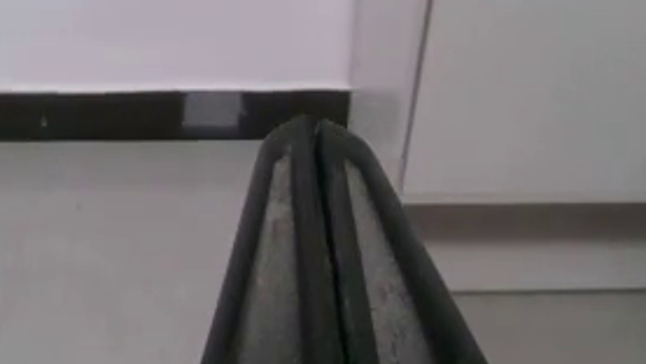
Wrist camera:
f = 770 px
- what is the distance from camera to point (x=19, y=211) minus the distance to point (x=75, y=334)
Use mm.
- roughly 117 mm
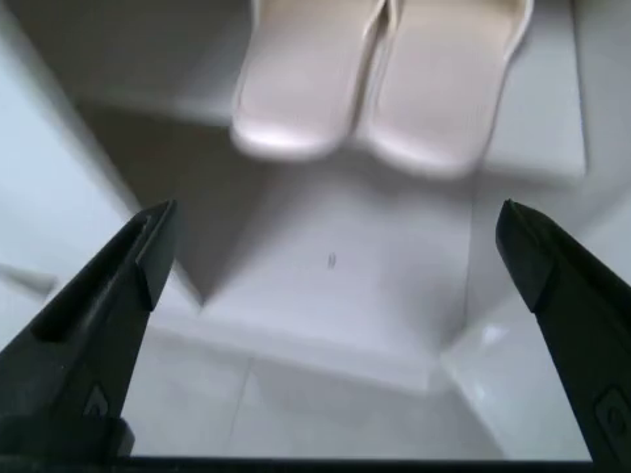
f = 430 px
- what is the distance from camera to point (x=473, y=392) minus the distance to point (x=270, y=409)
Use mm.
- roughly -172 mm
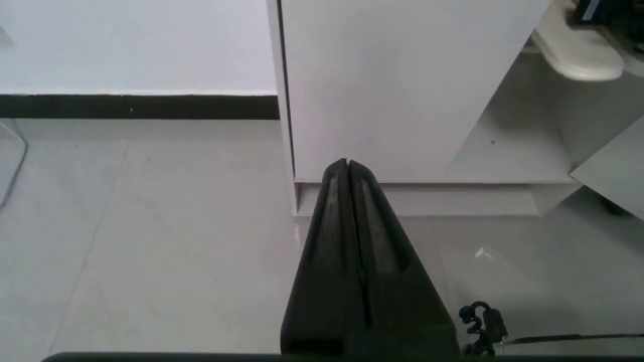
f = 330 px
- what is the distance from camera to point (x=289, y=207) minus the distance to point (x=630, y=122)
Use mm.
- roughly 228 mm
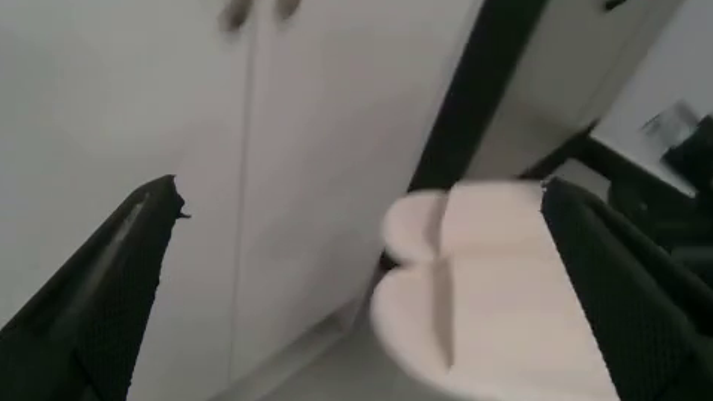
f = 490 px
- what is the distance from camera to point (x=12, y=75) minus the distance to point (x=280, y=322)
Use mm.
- roughly -331 mm
